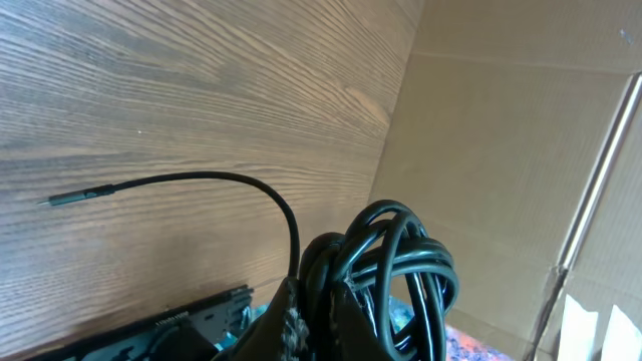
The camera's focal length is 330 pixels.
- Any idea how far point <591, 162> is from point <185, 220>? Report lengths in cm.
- That's roughly 71.7 centimetres.
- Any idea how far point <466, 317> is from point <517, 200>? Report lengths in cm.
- That's roughly 28.4 centimetres.
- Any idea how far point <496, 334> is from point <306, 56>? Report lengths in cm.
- That's roughly 68.7 centimetres.
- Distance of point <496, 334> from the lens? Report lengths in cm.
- The depth is 69.8 centimetres.
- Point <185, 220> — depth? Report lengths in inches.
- 15.8 inches, roughly.
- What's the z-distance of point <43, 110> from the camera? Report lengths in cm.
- I'd estimate 25.9 centimetres.
